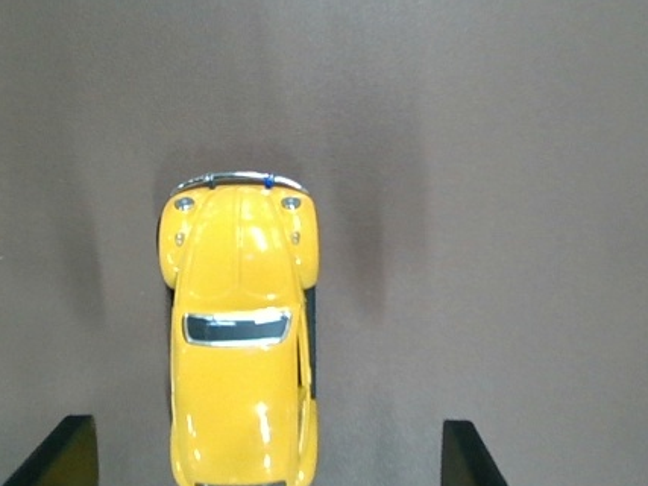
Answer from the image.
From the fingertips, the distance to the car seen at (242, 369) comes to 2.0 cm.
